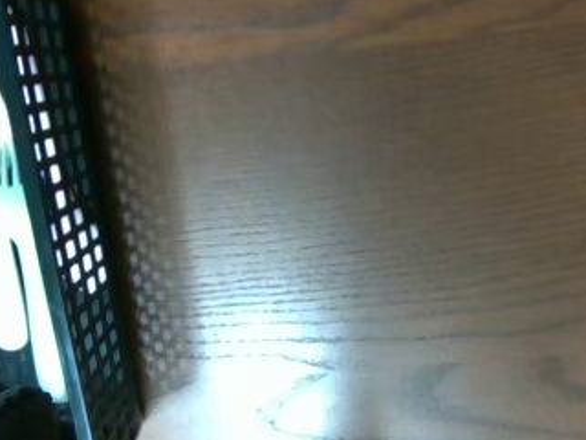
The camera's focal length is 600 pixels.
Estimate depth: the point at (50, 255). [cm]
25.6 cm
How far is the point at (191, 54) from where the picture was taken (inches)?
12.3 in
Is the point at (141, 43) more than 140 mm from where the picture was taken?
yes
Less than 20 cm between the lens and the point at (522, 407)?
no
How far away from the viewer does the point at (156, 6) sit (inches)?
12.1 in
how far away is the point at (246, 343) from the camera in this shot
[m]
0.354 m
